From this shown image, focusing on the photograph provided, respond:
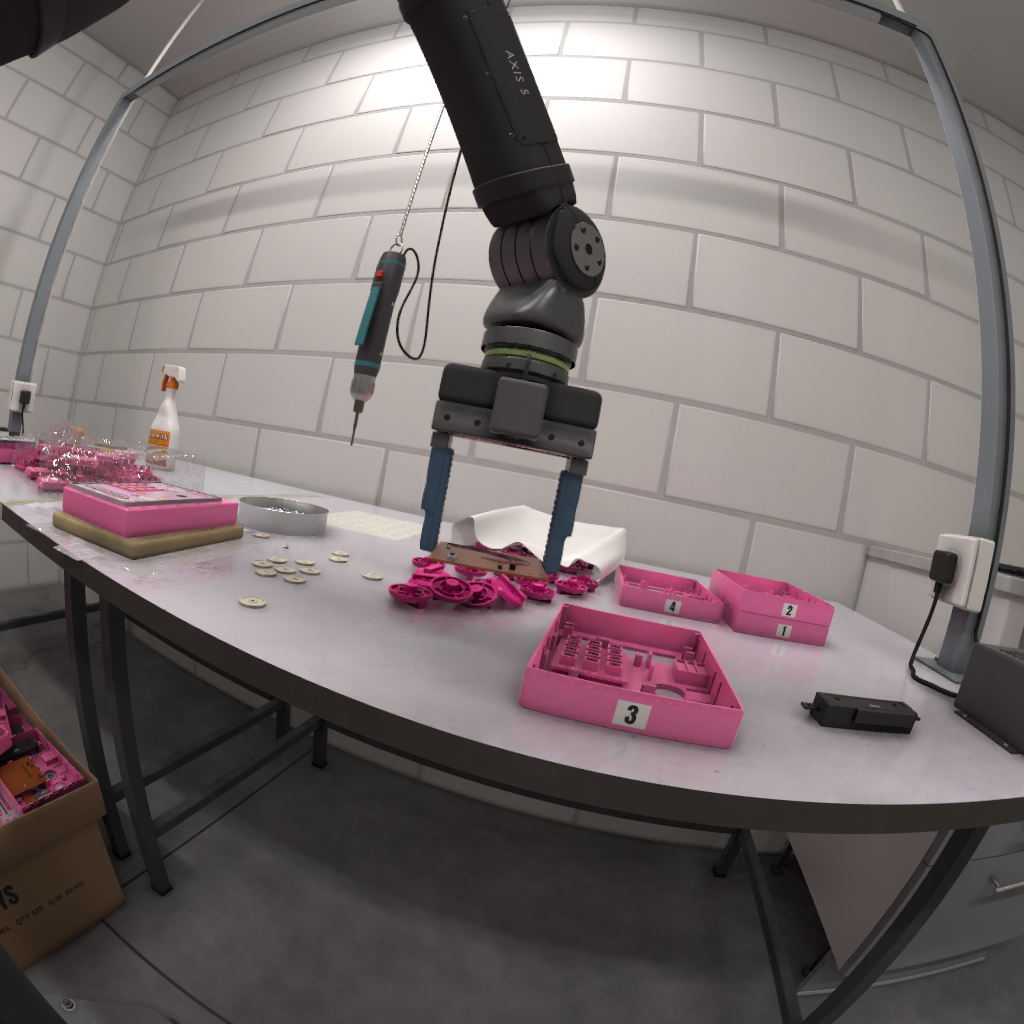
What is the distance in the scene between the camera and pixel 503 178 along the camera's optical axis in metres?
0.270

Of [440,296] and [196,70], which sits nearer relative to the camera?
[440,296]

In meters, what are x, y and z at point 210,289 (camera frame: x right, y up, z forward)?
(-1.054, 0.778, 1.338)

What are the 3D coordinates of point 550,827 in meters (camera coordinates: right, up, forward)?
(0.102, -0.839, 1.095)

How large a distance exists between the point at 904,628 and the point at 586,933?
0.895 meters

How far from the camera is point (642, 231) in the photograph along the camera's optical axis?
1.028 meters

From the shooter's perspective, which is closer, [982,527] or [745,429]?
[982,527]

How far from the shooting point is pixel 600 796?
214 mm

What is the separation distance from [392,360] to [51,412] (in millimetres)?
1841

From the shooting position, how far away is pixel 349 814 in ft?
3.255

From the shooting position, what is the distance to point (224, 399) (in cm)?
131.8

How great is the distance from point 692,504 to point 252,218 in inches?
65.55

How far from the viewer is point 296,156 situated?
4.113 feet

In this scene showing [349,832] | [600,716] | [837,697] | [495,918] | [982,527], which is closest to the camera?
[600,716]

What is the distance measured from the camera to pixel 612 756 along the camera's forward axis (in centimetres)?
23.0

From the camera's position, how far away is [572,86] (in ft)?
3.416

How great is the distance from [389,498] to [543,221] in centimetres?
97.5

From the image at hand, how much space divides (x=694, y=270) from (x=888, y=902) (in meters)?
1.369

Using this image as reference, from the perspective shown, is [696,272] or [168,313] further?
[168,313]

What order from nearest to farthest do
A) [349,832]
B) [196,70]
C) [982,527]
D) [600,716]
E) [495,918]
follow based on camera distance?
[600,716], [982,527], [495,918], [349,832], [196,70]

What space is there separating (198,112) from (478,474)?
2.342m

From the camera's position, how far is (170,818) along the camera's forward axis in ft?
1.973

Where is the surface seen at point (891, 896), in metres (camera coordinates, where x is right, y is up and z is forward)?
(0.629, -0.637, 0.436)
